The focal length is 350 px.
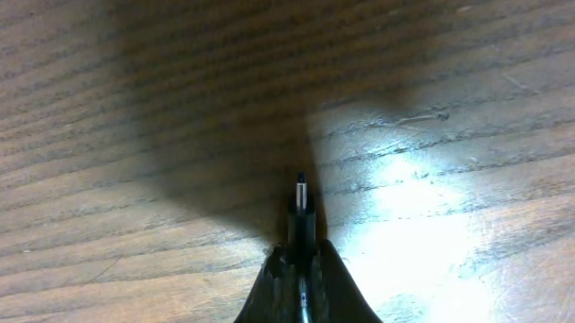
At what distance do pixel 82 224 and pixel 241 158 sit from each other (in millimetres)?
53

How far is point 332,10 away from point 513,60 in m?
0.039

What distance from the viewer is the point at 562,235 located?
9.2 cm

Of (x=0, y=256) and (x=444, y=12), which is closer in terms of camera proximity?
(x=444, y=12)

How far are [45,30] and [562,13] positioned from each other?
0.342ft

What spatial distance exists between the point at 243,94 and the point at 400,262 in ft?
0.215

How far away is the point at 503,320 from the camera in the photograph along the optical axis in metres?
0.111

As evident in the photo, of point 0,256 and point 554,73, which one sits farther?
point 0,256

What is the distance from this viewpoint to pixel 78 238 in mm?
103

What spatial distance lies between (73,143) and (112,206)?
0.78 inches

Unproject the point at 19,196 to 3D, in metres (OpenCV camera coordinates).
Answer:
(-0.074, 0.009, 0.096)

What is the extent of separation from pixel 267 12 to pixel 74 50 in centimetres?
4.3

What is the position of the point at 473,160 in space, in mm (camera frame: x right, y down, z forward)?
(45, 0, 82)

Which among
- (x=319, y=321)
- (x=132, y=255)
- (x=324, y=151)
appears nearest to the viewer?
(x=319, y=321)

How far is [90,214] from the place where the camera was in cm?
9.7

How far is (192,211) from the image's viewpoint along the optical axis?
9.5 cm

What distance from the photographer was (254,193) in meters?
0.091

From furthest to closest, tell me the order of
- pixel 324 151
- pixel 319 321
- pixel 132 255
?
1. pixel 132 255
2. pixel 324 151
3. pixel 319 321

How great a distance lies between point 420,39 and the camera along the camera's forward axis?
0.068 metres

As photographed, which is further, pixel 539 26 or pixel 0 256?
pixel 0 256

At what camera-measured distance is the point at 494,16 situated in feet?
0.213

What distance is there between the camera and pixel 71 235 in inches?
4.03

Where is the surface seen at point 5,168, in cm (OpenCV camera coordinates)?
(-7.4, 0.2, 9.1)
